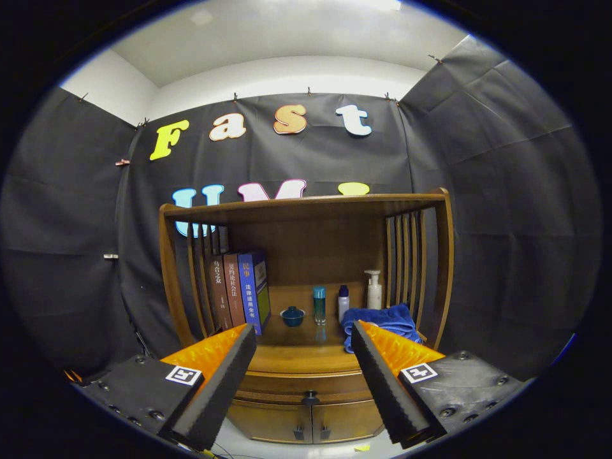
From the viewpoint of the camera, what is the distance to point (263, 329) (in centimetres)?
52.9

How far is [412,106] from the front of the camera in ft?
3.53

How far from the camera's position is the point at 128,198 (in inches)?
36.29

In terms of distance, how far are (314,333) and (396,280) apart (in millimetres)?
292

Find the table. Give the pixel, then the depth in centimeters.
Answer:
(298,357), 37.8 centimeters

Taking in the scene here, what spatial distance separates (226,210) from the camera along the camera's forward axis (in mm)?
342

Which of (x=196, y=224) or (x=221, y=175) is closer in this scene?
(x=196, y=224)

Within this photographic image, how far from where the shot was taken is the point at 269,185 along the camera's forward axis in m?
1.03

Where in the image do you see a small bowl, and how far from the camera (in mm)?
(292, 315), 550 mm

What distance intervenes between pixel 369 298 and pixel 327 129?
3.475 feet

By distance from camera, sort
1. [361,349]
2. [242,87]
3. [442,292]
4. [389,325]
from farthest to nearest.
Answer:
1. [242,87]
2. [389,325]
3. [442,292]
4. [361,349]

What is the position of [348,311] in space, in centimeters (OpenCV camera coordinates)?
(11.1, 24.2, 49.4)

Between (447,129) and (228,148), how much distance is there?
4.125 ft

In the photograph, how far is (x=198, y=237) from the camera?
18.71 inches

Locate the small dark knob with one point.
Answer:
(310,399)

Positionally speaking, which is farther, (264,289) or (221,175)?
(221,175)

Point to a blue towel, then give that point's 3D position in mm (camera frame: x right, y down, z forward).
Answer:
(384, 320), at (182, 238, 411)

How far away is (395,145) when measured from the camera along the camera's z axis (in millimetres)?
1103

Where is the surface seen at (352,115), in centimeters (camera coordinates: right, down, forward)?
(29.8, -84.6, 112.7)

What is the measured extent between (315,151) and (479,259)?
1.04m

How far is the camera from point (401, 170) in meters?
1.08
